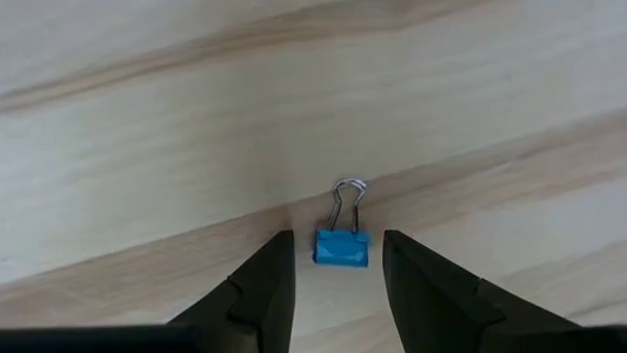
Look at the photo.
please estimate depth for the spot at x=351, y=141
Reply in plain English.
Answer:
The distance between the camera and the spot at x=351, y=141 comes out to 0.103 metres.
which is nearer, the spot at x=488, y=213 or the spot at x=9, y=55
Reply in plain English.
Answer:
Of the two, the spot at x=488, y=213 and the spot at x=9, y=55, the one nearest the camera is the spot at x=9, y=55.
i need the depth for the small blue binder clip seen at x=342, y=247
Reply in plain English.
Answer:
The distance from the camera to the small blue binder clip seen at x=342, y=247 is 0.107 metres.
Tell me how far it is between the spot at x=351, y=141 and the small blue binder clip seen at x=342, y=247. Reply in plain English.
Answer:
The 3D distance between the spot at x=351, y=141 and the small blue binder clip seen at x=342, y=247 comes to 0.030 metres.
